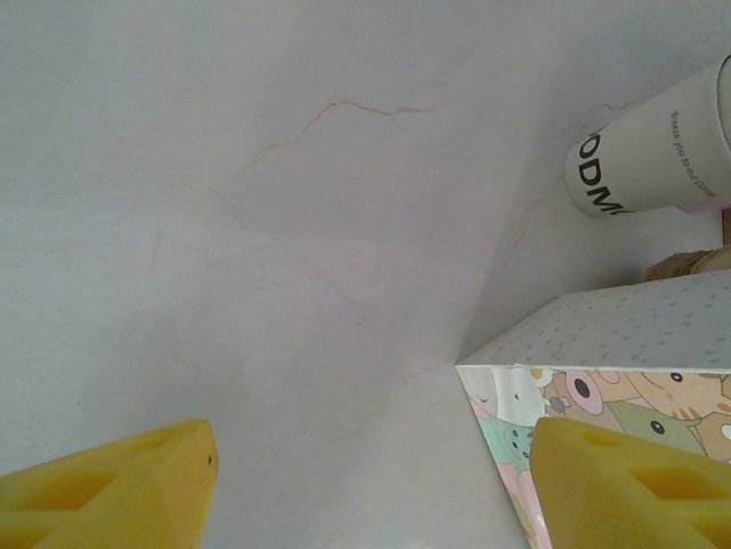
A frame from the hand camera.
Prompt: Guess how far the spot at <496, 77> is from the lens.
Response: roughly 32.5 centimeters

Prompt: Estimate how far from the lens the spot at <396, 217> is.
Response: roughly 27.3 centimeters

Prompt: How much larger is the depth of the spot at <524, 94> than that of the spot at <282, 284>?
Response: roughly 9.9 centimeters

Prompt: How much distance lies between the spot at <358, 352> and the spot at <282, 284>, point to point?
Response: roughly 5.7 centimeters

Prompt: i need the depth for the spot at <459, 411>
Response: roughly 27.6 centimeters

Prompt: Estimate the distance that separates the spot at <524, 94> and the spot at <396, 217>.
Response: roughly 15.5 centimeters

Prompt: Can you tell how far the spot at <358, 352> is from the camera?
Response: roughly 25.1 centimeters

